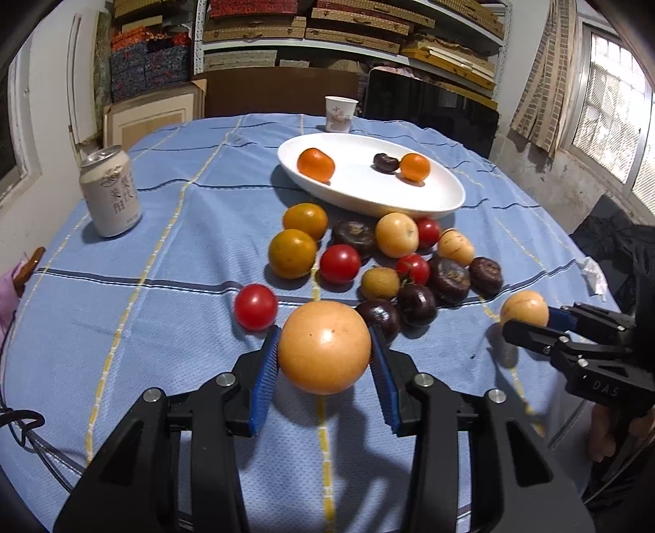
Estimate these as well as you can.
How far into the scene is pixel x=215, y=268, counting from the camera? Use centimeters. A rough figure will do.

19 centimeters

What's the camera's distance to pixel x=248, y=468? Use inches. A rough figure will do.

4 inches

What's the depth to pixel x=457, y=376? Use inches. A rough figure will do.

6 inches

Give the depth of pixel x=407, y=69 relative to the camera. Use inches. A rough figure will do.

43 inches

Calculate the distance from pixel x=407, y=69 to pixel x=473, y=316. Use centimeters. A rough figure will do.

159 centimeters

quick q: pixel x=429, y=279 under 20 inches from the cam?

Yep

